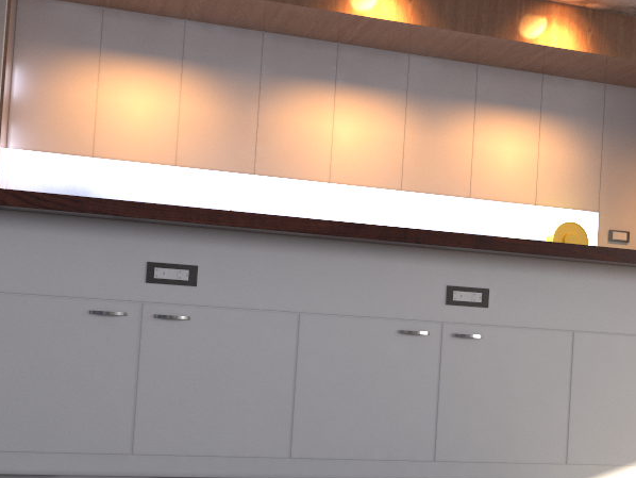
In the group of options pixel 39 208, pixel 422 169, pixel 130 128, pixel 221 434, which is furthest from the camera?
pixel 422 169

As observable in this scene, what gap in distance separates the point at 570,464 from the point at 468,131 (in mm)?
3291

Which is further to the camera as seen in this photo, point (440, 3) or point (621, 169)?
point (621, 169)

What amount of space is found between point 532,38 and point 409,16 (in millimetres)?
804

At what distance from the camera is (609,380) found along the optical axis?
11.3 feet

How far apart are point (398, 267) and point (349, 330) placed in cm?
28

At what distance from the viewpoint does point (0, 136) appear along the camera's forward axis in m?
4.94

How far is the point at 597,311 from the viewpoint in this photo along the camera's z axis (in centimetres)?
344

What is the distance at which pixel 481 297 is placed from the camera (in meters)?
3.31

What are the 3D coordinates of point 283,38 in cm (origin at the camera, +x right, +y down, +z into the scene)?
(-22, -124, 598)

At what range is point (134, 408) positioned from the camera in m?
2.96

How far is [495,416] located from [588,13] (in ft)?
11.6

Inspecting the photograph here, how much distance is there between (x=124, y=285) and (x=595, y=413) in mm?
1749

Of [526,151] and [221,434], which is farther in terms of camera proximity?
[526,151]

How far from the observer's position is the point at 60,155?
5.62 meters

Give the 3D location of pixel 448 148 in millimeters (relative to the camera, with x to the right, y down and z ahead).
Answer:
(855, -591, 6230)

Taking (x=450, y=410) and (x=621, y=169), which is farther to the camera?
(x=621, y=169)

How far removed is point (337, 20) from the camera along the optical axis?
18.6 ft

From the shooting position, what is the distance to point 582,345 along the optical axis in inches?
134

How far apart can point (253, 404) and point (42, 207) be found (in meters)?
0.91

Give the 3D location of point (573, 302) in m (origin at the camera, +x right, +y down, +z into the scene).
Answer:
(0.93, 0.23, 3.41)

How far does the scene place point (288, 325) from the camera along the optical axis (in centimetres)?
312

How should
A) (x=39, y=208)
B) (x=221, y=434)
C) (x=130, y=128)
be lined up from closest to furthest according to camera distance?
(x=39, y=208) < (x=221, y=434) < (x=130, y=128)
